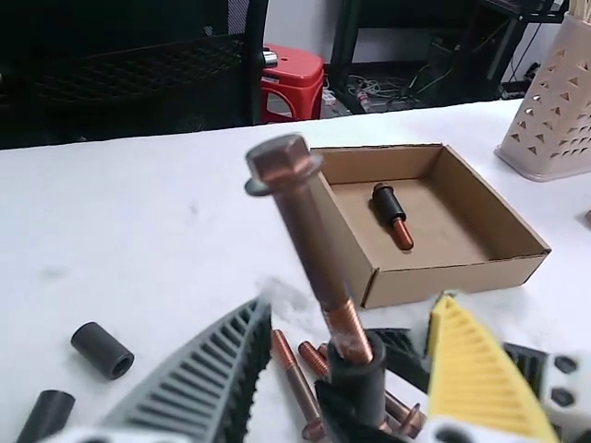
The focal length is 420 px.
Which is at less depth: the point at [449, 406] or the point at [97, 165]?
Answer:
the point at [449, 406]
In this image, which is closer: the point at [341, 41] or the point at [381, 408]?
Answer:
Pretty sure it's the point at [381, 408].
How much is the distance from the point at [498, 352] to the point at [449, 406]? (Unit: inches)
Answer:
roughly 1.0 inches
Now determine: the point at [196, 211] or the point at [498, 352], which is farther from the camera?
Answer:
The point at [196, 211] sits farther back.
how far away is the point at [97, 165] from the point at [341, 41]
(Unit: inches)
Answer:
I get 80.5 inches.
